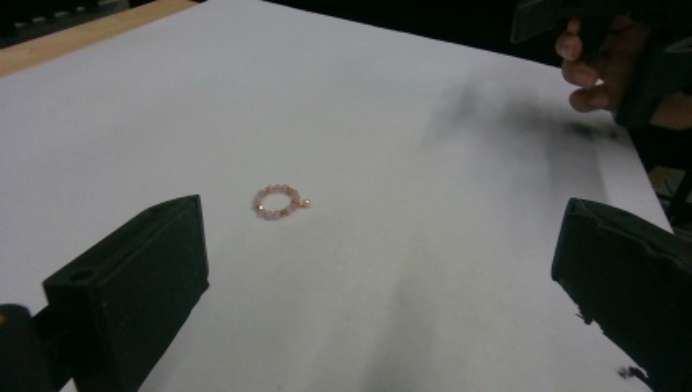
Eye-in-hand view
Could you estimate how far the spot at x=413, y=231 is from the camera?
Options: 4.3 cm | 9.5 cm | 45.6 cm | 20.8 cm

20.8 cm

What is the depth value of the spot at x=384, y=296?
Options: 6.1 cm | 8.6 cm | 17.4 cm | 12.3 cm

17.4 cm

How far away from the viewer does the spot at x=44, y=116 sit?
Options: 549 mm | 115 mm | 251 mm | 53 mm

251 mm

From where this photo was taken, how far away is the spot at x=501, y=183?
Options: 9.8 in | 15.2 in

9.8 in

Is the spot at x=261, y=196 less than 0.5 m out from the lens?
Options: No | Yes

Yes

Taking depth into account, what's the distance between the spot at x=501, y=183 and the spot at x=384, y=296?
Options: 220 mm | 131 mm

131 mm

